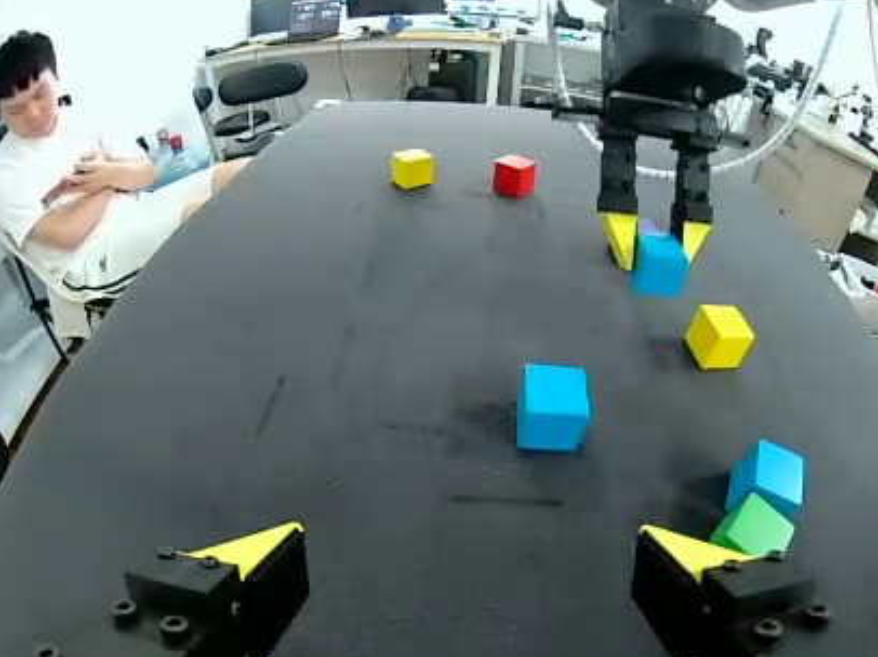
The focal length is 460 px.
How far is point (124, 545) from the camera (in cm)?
16.3
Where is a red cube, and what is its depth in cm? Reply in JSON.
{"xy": [513, 167], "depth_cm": 39.5}
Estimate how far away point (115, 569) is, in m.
0.154
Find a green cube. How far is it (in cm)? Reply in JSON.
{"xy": [753, 528], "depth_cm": 16.1}
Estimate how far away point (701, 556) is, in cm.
7.9
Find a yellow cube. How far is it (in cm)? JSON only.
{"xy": [719, 336], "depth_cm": 24.7}
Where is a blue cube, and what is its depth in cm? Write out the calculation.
Location: (550, 420)
Edge pixels: (553, 366), (553, 450)
Span in pixels = 450 - 366 = 84 px
True span ≈ 4.1 cm
Distance = focal length · true span / span in pixels = 460 · 4.1 / 84 = 22.5 cm
